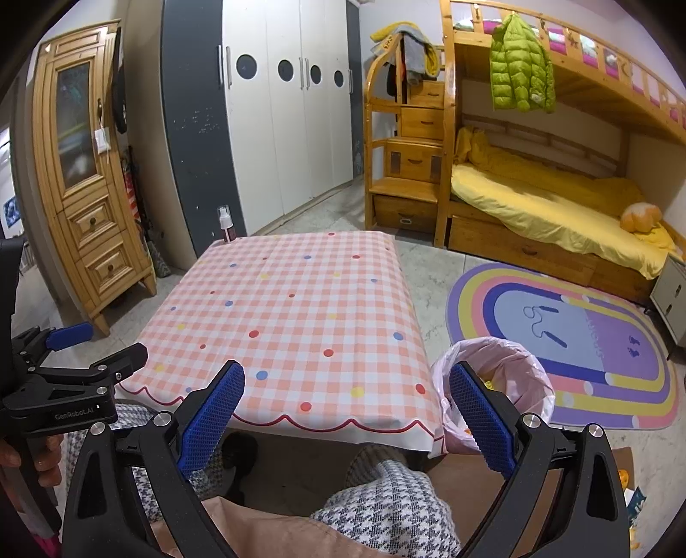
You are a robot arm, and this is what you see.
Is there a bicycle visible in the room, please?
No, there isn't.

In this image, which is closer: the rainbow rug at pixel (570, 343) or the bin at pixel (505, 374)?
The bin

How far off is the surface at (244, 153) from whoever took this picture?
1.278 metres

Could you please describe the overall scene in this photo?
The photo shows a bedroom with a low table under a checked cloth, a wooden bunk bed with yellow bedding, and tall wardrobe doors along the back. A colourful rug and a lined bin are on the right, and a wooden cabinet with a glass panel stands on the left. Dark gripper parts with blue pads are visible in the foreground.

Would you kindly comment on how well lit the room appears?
The room is fairly evenly lit, and most objects are easy to see.

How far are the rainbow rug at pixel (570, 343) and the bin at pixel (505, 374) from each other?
0.615 metres

